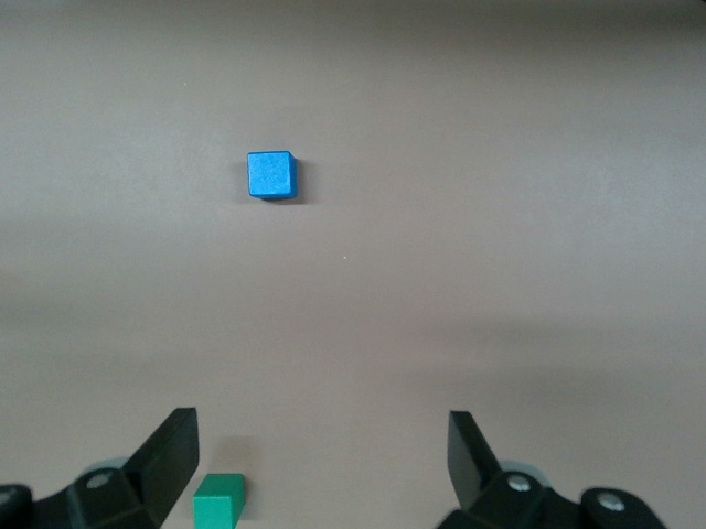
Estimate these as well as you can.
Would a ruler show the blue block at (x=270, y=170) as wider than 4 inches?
No.
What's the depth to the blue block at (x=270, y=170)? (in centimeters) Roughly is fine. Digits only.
48
